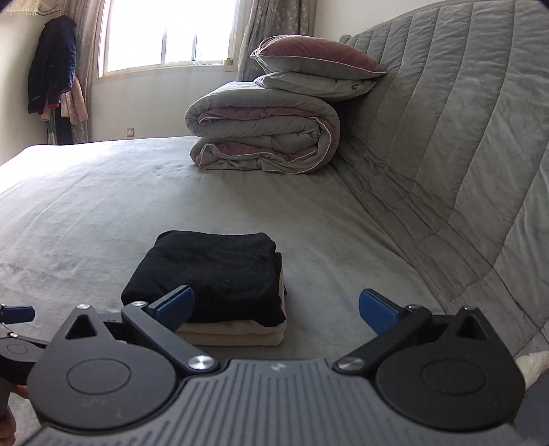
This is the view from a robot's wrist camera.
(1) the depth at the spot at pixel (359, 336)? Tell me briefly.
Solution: The spot at pixel (359, 336) sits 29.6 cm from the camera.
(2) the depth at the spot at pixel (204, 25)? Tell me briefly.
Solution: The spot at pixel (204, 25) sits 177.6 cm from the camera.
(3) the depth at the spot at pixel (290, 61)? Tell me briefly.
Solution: The spot at pixel (290, 61) sits 67.5 cm from the camera.
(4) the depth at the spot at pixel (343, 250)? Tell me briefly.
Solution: The spot at pixel (343, 250) sits 45.5 cm from the camera.
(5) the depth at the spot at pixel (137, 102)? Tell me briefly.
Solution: The spot at pixel (137, 102) sits 195.0 cm from the camera.
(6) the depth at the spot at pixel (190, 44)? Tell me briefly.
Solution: The spot at pixel (190, 44) sits 185.6 cm from the camera.
